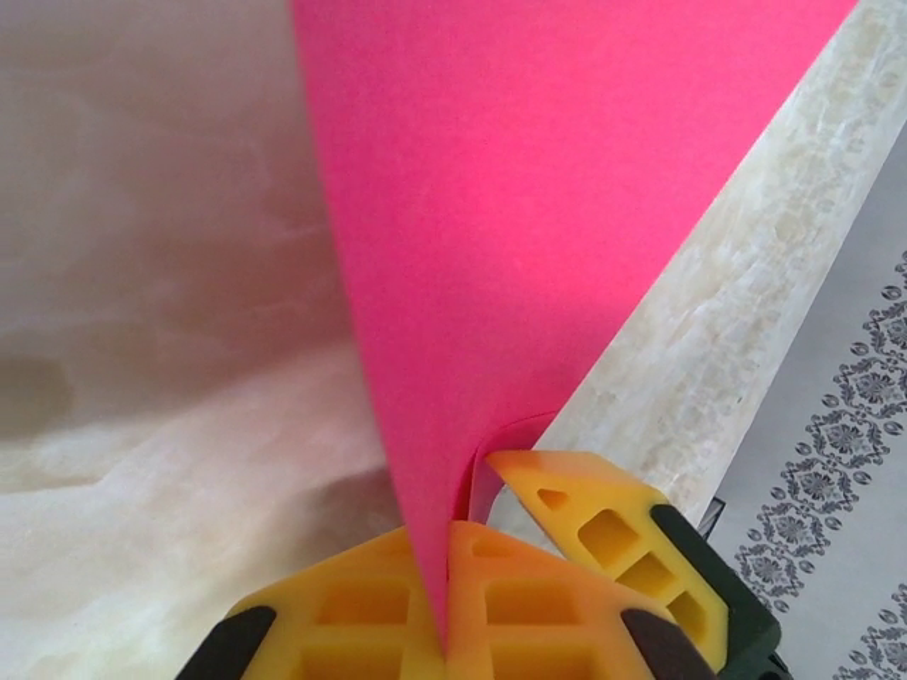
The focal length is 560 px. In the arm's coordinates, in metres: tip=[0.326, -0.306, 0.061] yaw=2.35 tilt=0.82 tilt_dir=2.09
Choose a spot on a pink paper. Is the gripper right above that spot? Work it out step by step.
Pink paper: at (525, 155)
Spot straight below the gripper: (299, 417)
Offset right in the picture ≈ 0.063 m
Offset up in the picture ≈ 0.043 m
Picture right, in the arm's axes = (cos(yaw), sin(yaw)) = (cos(2.35), sin(2.35)) = (-0.703, 0.711)
Picture up, in the arm's axes = (-sin(yaw), cos(yaw)) = (-0.711, -0.703)
Move = offset right × picture right + offset up × picture up = 0.063 × (-0.703, 0.711) + 0.043 × (-0.711, -0.703) = (-0.075, 0.015) m
Target = tip + move = (0.326, -0.306) + (-0.075, 0.015) = (0.251, -0.291) m
Length of the move = √((-0.075)² + 0.015²) = 0.076 m
Lined up (within 0.02 m)? 0.076 ≥ 0.02, so no
